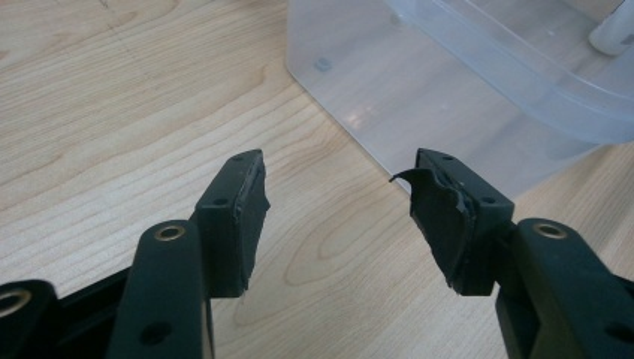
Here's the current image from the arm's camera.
distance from camera to the spot at x=256, y=56	0.233 meters
camera range to the spot at x=627, y=139	0.101 meters
the spot at x=568, y=145 depth from viewpoint	0.115 meters
the spot at x=516, y=304 vs the spot at x=245, y=69 nearer	The spot at x=516, y=304
sensor-to-spot at x=627, y=207 distance	0.212 meters
measured depth of the spot at x=320, y=126	0.210 meters
